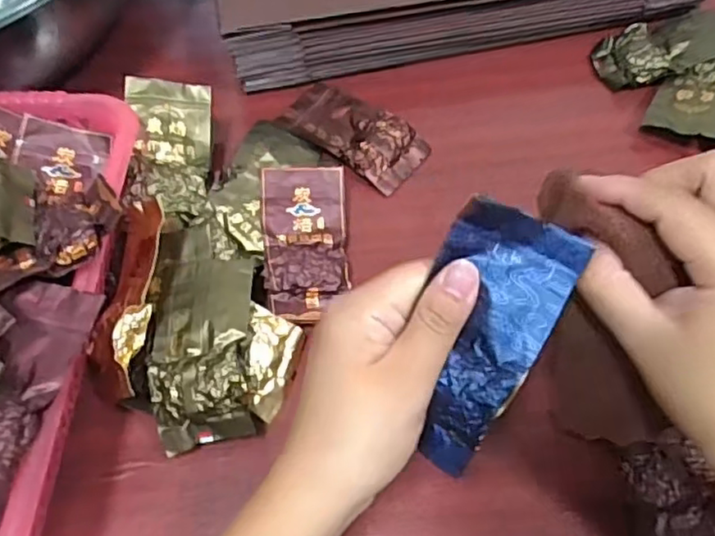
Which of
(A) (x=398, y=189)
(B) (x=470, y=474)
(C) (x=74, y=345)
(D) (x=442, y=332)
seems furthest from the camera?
(A) (x=398, y=189)

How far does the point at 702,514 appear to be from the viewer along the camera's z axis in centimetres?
33.5

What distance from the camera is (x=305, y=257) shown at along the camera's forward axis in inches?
16.06

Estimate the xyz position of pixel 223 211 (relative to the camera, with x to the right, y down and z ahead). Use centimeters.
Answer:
(-8.8, -3.7, 42.2)

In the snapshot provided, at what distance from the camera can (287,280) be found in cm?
39.6

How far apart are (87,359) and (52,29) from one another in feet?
0.951

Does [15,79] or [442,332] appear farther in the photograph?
[15,79]

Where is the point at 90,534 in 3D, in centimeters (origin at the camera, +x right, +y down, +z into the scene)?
(-14.5, 14.5, 34.8)

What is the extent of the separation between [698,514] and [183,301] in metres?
0.305

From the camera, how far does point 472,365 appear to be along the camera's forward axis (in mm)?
265

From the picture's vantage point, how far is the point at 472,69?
537mm

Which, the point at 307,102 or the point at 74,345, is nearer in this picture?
the point at 74,345

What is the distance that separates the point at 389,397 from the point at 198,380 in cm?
14.0

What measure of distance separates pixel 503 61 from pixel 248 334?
1.070 ft

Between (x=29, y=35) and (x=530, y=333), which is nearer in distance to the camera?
(x=530, y=333)

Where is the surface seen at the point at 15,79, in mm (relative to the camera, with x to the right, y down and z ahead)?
(-272, -150, 510)

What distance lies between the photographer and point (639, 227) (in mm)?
267

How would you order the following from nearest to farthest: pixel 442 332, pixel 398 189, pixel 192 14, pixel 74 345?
1. pixel 442 332
2. pixel 74 345
3. pixel 398 189
4. pixel 192 14

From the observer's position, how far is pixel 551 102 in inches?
20.38

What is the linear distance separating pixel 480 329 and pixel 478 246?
3.5 cm

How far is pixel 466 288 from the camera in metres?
0.264

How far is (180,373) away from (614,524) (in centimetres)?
24.4

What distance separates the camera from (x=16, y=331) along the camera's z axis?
0.318 m
